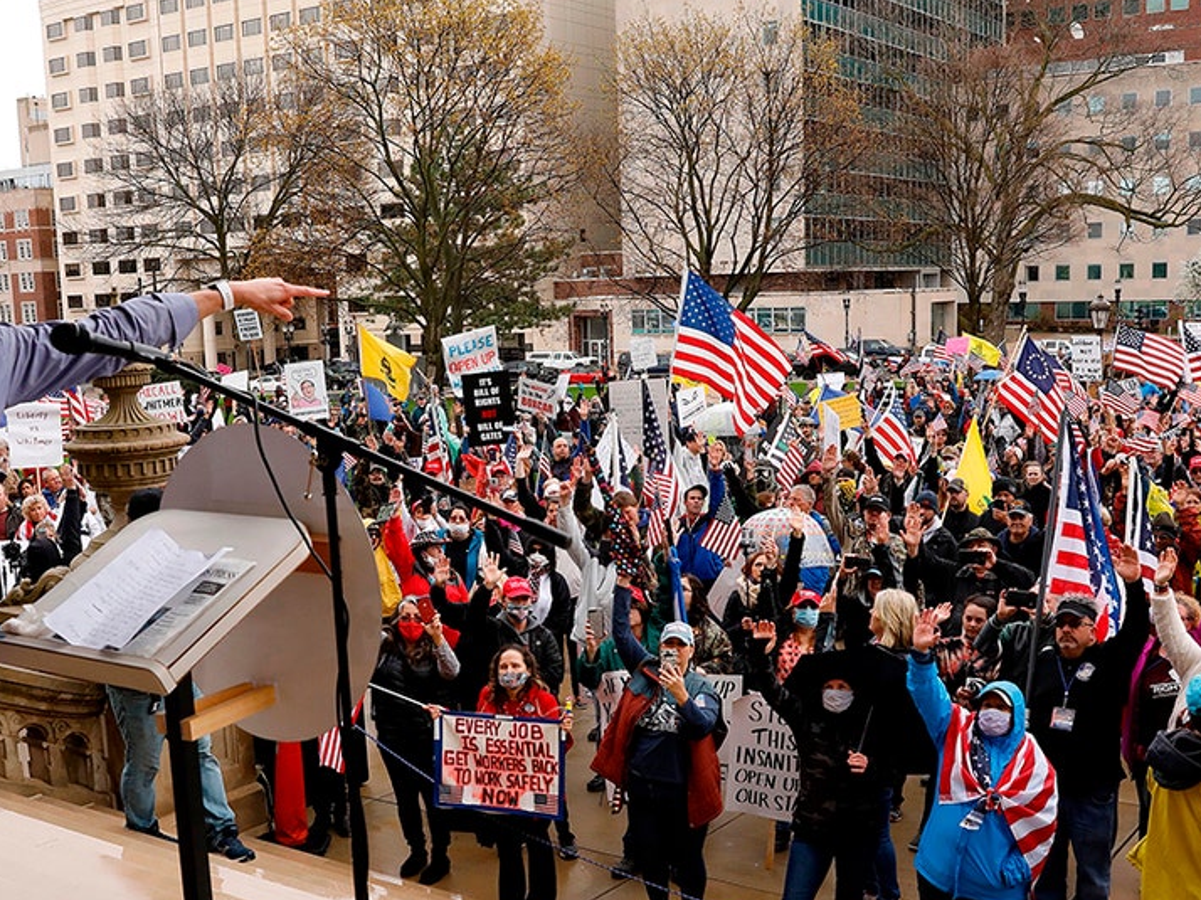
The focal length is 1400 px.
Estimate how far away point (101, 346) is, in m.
2.725
